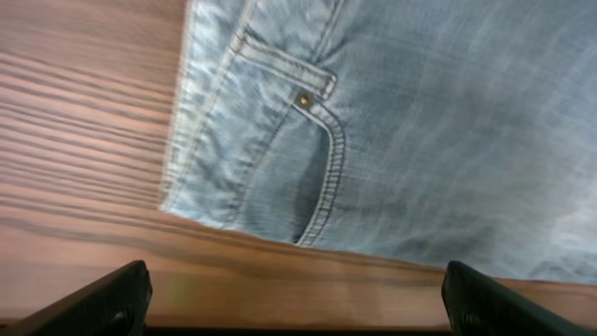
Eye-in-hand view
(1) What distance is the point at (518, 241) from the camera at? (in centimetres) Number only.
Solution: 27.9
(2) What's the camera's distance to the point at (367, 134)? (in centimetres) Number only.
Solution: 18.9
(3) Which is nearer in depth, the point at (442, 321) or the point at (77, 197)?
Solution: point at (77, 197)
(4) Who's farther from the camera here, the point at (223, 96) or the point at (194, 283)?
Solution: point at (194, 283)
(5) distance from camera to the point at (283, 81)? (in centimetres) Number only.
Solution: 16.3
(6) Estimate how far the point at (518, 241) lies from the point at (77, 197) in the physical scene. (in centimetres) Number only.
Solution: 35.7
